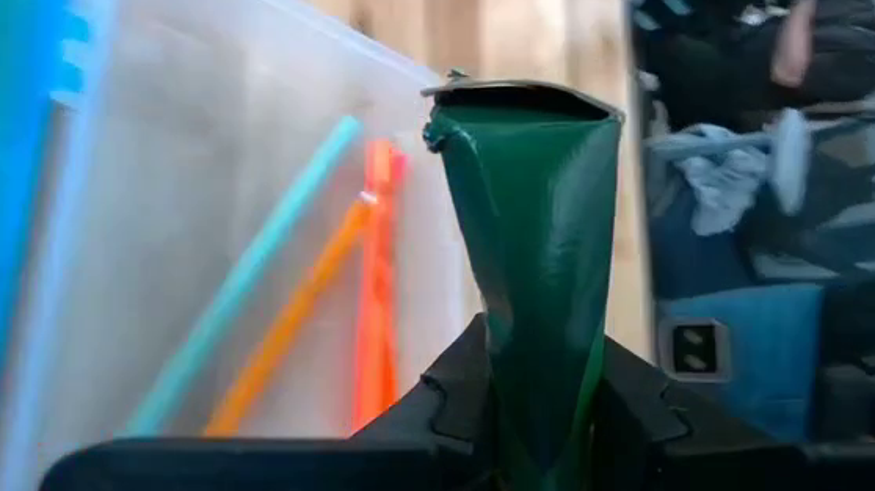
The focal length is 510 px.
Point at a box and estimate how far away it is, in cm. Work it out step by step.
Pixel: (540, 389)
Opposite edges: (495, 460), (526, 81)
Apparent size = sqrt((526 - 495)^2 + (460 - 81)^2) = 380 px
True size: about 5.5 cm
Distance from the camera = focal length * true size / apparent size = 510 * 5.5 / 380 = 7.4 cm
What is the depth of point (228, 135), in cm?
18.5
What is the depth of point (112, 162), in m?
0.158
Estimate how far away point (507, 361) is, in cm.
6.9
